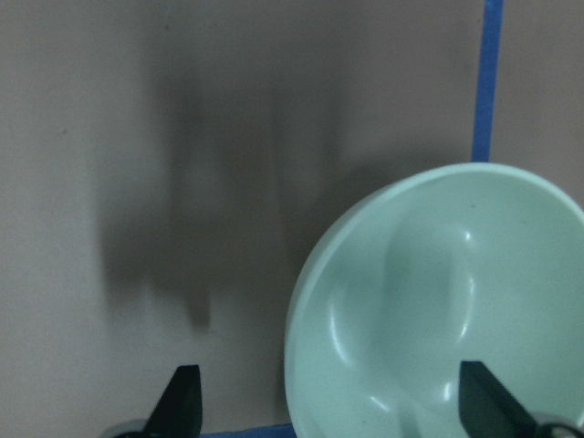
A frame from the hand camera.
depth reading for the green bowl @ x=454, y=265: 20 cm.
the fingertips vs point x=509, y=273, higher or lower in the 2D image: Lower.
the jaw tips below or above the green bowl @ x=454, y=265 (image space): Below.
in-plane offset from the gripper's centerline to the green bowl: Right: 6 cm, then up: 3 cm.
